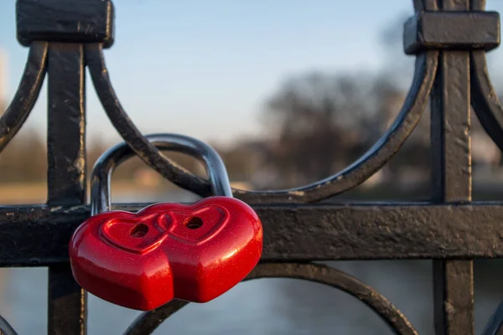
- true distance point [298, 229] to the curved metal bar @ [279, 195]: 17 millimetres
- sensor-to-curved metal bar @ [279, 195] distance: 349 millimetres
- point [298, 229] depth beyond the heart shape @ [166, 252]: 68 millimetres
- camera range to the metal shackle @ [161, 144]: 353 millimetres
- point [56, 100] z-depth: 339 millimetres
